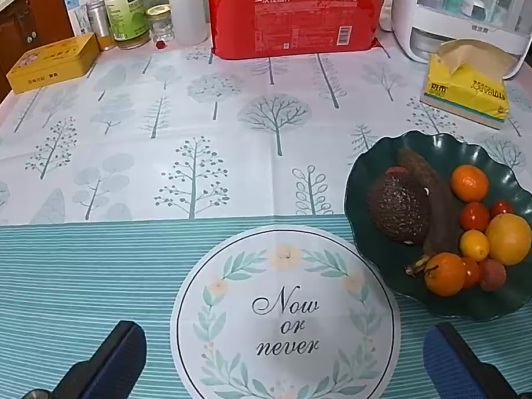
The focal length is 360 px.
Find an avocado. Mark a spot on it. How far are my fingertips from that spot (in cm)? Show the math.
Where the fingertips would meet: pixel (280, 320), depth: about 13.1 cm
Avocado: pixel (396, 199), depth: about 31.1 cm
Ahead = object depth - fingertip depth = 31.1 - 13.1 = 18.0 cm
Right of the fingertips: about 10.6 cm
Down from the fingertips: about -6.0 cm
Distance = sqrt(ahead^2 + right^2 + down^2) = sqrt(18.0^2 + 10.6^2 + (-6.0)^2) = 21.7 cm
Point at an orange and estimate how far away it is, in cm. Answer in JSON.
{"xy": [467, 181], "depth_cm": 35.0}
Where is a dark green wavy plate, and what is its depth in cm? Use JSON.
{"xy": [441, 149], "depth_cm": 40.0}
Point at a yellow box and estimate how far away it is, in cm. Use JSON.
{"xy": [68, 58], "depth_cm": 50.6}
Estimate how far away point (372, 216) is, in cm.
33.1
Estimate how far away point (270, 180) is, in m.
0.394
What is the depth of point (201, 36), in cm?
58.0
